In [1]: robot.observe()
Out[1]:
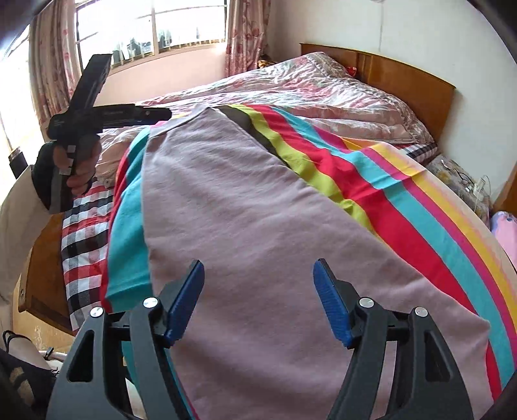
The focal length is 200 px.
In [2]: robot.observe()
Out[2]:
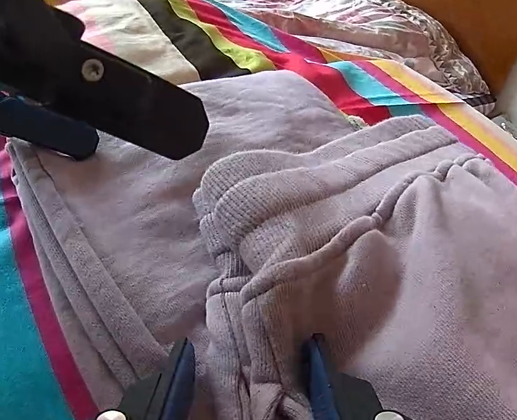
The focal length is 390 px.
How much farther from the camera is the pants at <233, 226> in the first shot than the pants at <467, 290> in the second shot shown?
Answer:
8.8 cm
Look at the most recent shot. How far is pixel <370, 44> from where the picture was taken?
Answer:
roughly 105.5 cm
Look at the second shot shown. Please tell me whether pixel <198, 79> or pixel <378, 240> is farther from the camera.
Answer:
pixel <198, 79>
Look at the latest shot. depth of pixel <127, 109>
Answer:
roughly 8.8 cm
